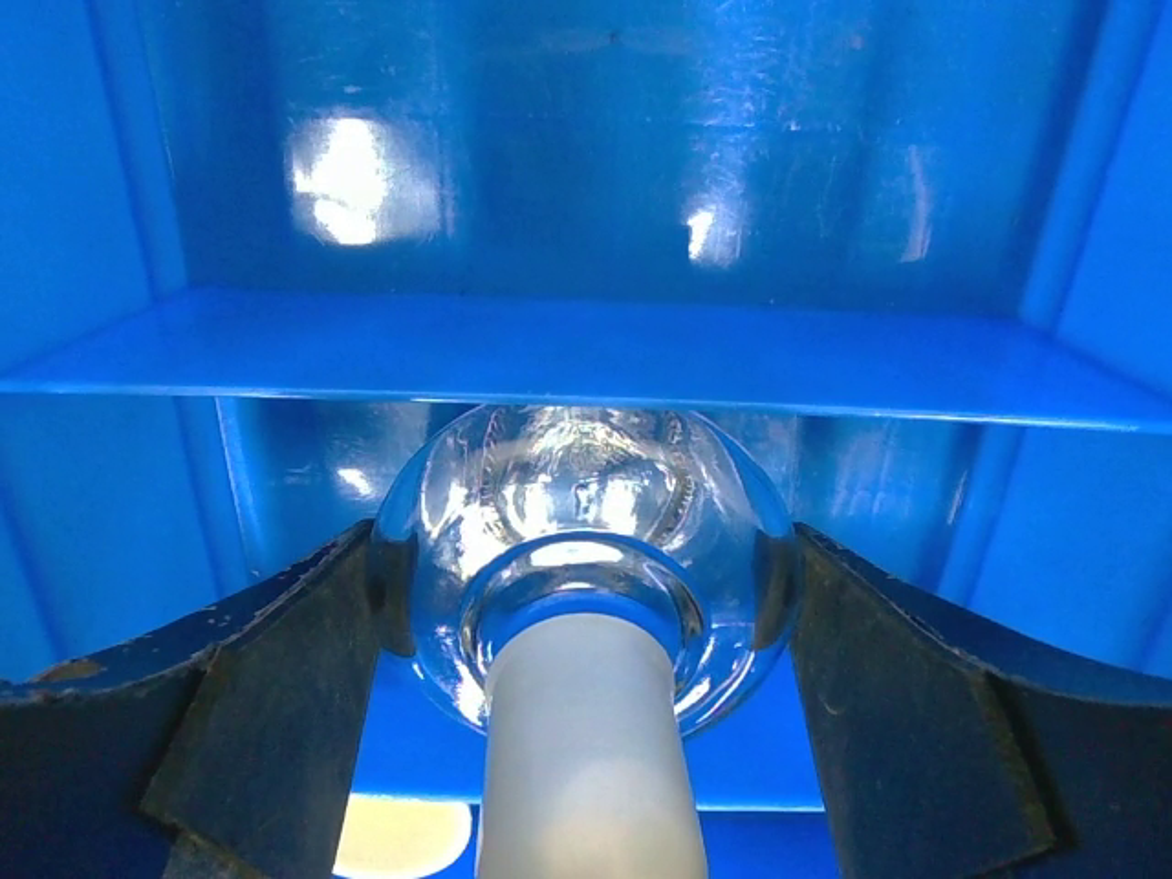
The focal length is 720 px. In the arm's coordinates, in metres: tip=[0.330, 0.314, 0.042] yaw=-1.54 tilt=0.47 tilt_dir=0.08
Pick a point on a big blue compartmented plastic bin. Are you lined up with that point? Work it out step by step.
Big blue compartmented plastic bin: pixel (861, 229)
Spot straight below the gripper: (589, 484)
Offset right in the picture ≈ 0.058 m
Offset up in the picture ≈ 0.059 m
Picture right, in the arm's axes = (cos(yaw), sin(yaw)) = (cos(-1.54), sin(-1.54)) = (0.031, -1.000)
Picture up, in the arm's axes = (-sin(yaw), cos(yaw)) = (1.000, 0.031)
Move = offset right * picture right + offset up * picture up = 0.058 * (0.031, -1.000) + 0.059 * (1.000, 0.031) = (0.061, -0.056) m
Goal = tip + move = (0.330, 0.314) + (0.061, -0.056) = (0.391, 0.258) m
Length of the move = sqrt(0.061^2 + (-0.056)^2) = 0.083 m
Lined up (within 0.02 m)? 0.083 >= 0.02, so no
